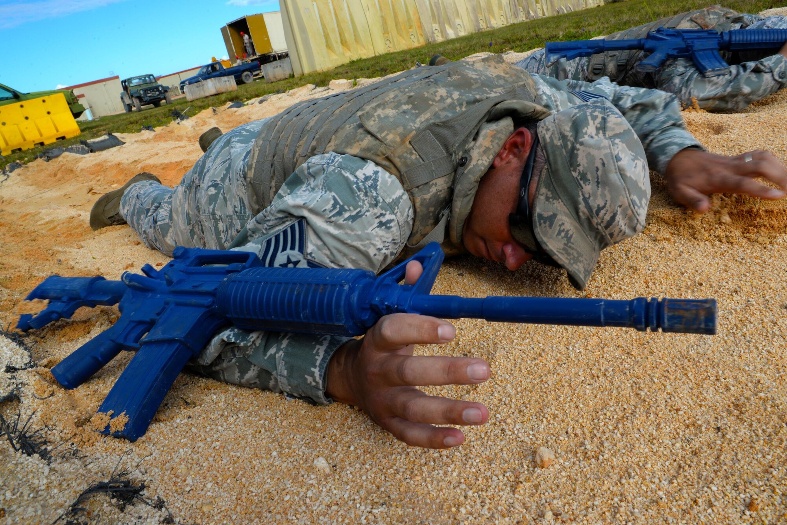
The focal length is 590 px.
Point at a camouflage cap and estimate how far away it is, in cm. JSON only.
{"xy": [589, 185], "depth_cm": 79.1}
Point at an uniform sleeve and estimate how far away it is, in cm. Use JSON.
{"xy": [313, 238], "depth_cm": 78.4}
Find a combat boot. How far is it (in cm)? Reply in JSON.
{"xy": [113, 203], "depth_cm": 154.7}
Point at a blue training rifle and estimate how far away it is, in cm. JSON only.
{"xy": [286, 304], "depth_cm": 68.0}
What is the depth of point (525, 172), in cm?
84.2
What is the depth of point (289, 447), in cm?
68.8
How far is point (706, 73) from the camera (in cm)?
144.7
